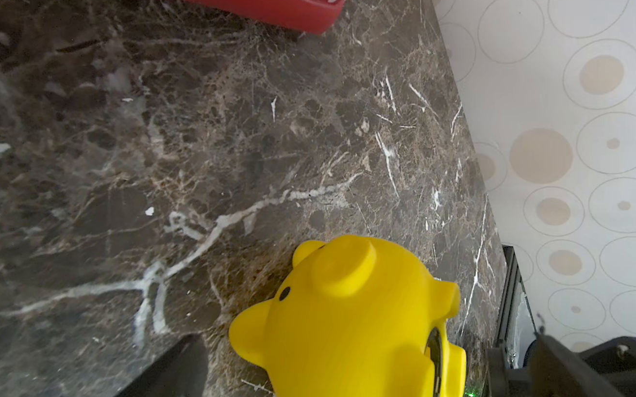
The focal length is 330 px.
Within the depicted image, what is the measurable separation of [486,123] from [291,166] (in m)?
0.50

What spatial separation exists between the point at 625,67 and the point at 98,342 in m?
0.67

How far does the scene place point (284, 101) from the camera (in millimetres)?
243

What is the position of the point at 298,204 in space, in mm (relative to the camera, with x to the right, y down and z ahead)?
(-12, 3, 243)

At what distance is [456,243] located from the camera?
0.44m

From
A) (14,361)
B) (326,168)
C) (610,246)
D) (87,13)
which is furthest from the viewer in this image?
(610,246)

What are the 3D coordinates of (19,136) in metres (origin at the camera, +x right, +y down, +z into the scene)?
(-0.114, -0.024, 0.145)

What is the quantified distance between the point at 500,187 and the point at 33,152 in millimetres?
682

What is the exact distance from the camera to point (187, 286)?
18.5 cm

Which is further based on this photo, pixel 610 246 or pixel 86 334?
pixel 610 246

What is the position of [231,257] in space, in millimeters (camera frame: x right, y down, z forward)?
(-48, 31, 203)

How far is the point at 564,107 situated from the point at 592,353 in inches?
19.51

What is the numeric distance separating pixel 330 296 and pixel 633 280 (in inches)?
28.43

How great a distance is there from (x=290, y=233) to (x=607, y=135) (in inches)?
22.50

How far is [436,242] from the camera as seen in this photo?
39.8 centimetres

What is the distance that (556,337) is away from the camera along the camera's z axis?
27.57 inches

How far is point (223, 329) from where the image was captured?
0.644 ft

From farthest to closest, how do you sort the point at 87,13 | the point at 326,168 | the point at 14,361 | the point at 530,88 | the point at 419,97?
1. the point at 530,88
2. the point at 419,97
3. the point at 326,168
4. the point at 87,13
5. the point at 14,361

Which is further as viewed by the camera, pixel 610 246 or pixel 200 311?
pixel 610 246

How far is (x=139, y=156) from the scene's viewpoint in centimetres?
17.3

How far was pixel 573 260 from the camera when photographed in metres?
0.60

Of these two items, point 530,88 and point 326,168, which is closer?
point 326,168

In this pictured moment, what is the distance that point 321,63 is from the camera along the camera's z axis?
0.28 meters
